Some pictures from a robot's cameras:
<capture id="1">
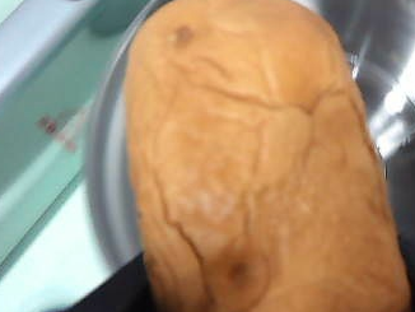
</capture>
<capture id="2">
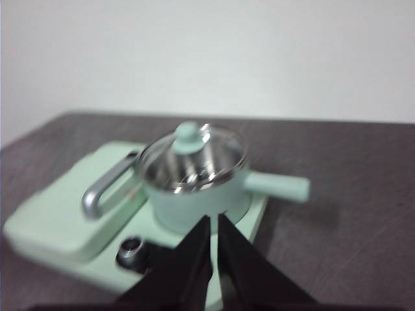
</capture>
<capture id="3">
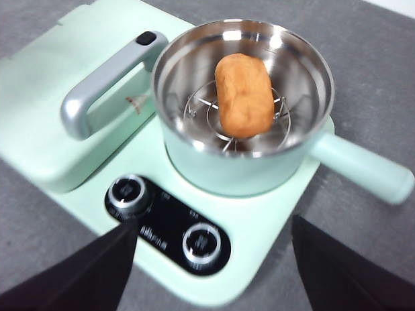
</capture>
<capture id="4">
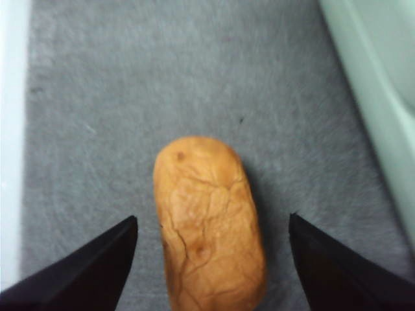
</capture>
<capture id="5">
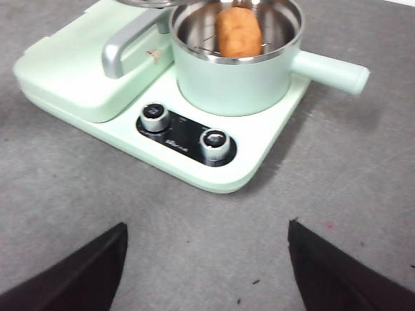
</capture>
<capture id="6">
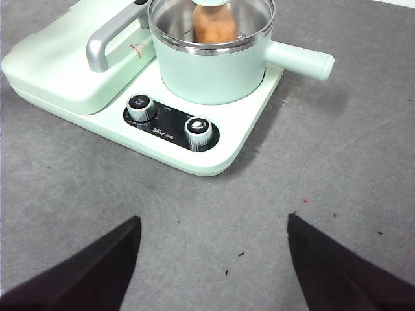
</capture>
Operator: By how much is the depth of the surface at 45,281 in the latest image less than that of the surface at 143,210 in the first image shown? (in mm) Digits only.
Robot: 32
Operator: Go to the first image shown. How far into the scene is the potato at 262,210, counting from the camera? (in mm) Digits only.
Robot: 96
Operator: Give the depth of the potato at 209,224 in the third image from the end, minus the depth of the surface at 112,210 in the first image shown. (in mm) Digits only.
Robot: -63
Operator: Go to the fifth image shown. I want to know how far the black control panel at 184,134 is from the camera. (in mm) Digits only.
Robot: 382
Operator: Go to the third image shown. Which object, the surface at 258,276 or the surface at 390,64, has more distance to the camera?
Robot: surface at 390,64
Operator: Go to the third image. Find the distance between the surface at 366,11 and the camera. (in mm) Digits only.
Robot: 530
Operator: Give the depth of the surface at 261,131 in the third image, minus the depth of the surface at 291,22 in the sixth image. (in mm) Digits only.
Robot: -336
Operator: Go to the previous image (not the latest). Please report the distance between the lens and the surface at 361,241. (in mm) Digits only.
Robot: 355
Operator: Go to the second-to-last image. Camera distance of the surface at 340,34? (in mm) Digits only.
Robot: 589
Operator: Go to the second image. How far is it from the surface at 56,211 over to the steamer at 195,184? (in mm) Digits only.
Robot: 231
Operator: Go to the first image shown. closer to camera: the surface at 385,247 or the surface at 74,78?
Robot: surface at 385,247
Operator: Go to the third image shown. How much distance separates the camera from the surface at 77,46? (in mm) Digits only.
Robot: 361
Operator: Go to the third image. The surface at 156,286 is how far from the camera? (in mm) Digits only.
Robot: 309
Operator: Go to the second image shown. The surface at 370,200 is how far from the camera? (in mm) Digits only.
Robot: 489
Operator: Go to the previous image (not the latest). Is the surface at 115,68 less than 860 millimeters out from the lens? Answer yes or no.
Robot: Yes.
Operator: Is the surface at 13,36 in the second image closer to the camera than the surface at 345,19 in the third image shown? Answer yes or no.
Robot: No.
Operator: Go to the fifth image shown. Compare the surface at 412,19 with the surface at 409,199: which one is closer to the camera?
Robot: surface at 409,199
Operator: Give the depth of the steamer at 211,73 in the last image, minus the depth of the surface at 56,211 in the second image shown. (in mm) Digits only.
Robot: -84
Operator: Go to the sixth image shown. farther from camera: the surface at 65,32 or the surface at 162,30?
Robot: surface at 65,32
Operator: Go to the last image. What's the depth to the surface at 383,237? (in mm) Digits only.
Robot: 342
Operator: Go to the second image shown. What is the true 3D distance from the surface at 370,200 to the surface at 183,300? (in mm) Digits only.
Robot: 501
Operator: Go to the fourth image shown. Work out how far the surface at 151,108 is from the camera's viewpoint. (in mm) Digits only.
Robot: 200
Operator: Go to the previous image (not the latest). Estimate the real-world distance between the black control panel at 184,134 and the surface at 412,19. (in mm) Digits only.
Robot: 534
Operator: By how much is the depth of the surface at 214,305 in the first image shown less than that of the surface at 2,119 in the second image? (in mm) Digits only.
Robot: 1173
